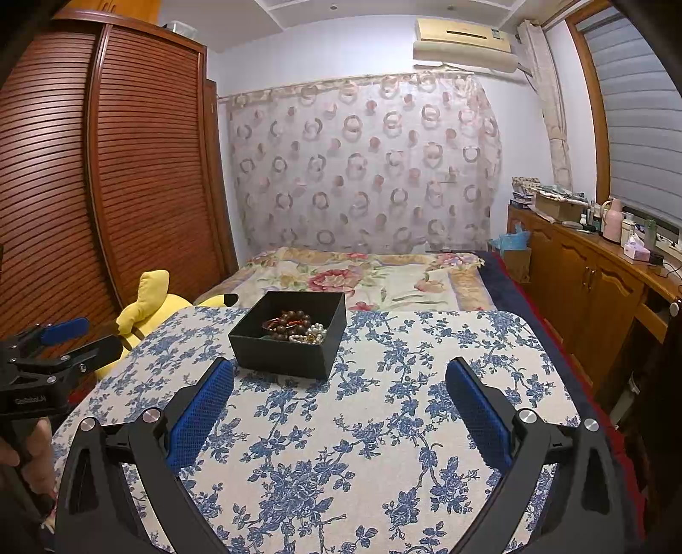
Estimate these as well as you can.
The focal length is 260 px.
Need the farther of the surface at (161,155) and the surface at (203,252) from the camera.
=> surface at (203,252)
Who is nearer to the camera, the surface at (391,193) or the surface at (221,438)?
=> surface at (221,438)
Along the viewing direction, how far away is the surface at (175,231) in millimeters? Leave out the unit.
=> 1023
